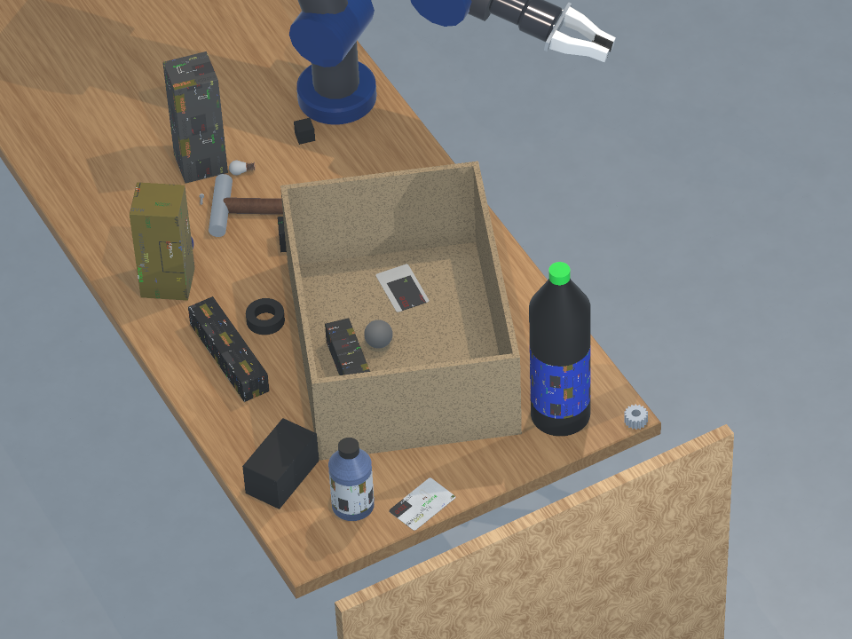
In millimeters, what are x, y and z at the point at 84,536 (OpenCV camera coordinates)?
(-573, 364, 5921)

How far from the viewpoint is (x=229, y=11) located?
5.80m

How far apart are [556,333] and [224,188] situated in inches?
28.98

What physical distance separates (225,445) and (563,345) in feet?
1.75

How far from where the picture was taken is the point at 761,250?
20.700 feet

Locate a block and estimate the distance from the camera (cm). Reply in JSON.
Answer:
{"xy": [304, 130], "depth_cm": 556.7}

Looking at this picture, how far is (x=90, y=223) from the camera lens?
5.48 metres

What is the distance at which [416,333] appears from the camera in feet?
17.40

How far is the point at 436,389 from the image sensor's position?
5067mm

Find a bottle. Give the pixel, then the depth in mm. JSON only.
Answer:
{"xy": [560, 354], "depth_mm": 5028}

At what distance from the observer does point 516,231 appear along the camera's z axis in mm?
6361

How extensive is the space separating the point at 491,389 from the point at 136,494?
1087 mm

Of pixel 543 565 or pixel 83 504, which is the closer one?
pixel 543 565

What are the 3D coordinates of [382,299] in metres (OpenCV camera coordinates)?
(-0.067, -0.030, 5.352)

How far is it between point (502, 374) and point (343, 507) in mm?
297

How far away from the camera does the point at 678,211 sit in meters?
6.38

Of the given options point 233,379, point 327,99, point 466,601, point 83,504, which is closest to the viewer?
point 466,601

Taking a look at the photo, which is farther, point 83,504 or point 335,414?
point 83,504

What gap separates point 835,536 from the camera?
5.87 metres
